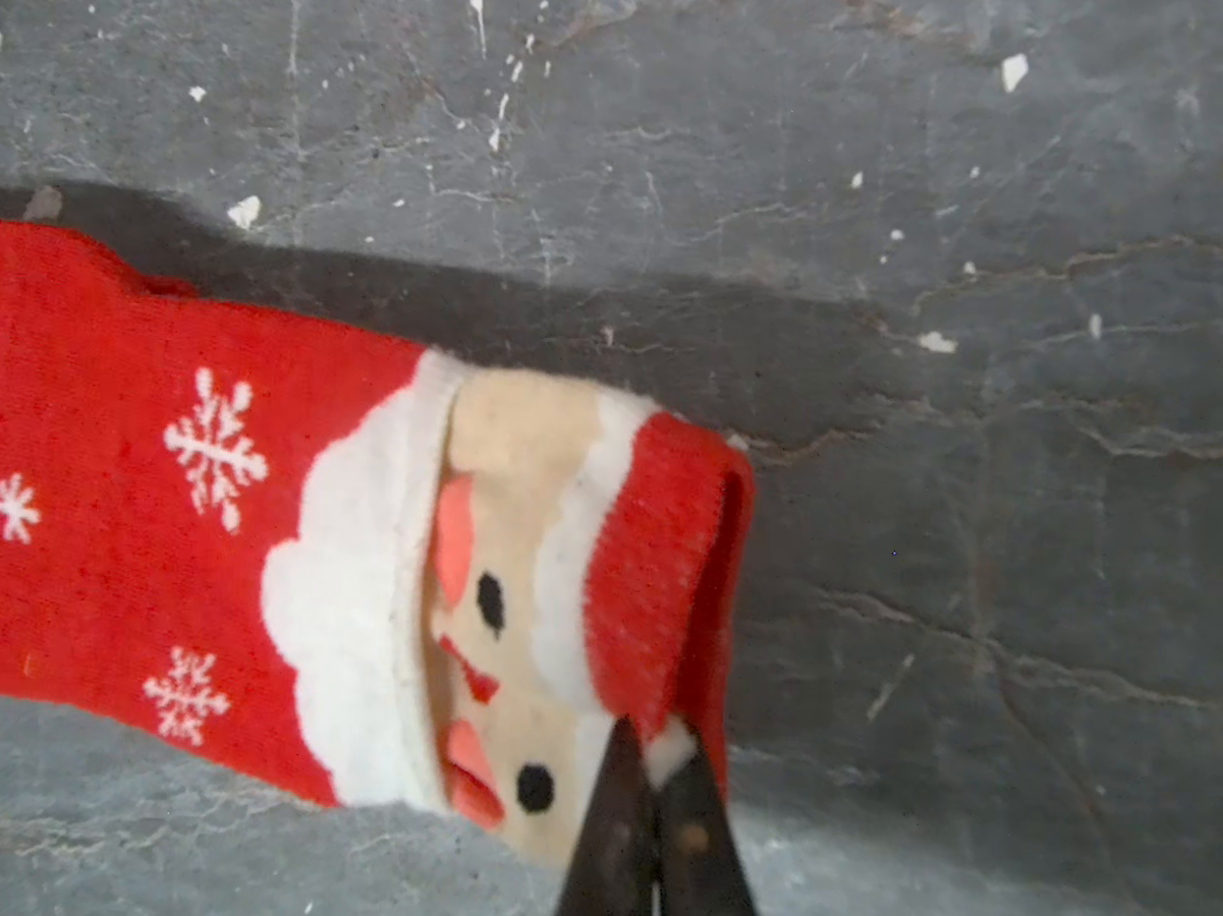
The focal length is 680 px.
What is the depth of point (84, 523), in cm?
13.1
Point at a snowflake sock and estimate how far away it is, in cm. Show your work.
Position in the image: (346, 557)
Endpoints: (162, 737), (266, 310)
Span in pixels = sqrt((266 - 162)**2 + (737 - 310)**2) = 439 px
Physical span ~ 7.9 cm
Depth = focal length * physical span / span in pixels = 680 * 7.9 / 439 = 12.2 cm
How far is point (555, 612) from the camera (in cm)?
9.2
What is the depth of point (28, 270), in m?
0.13
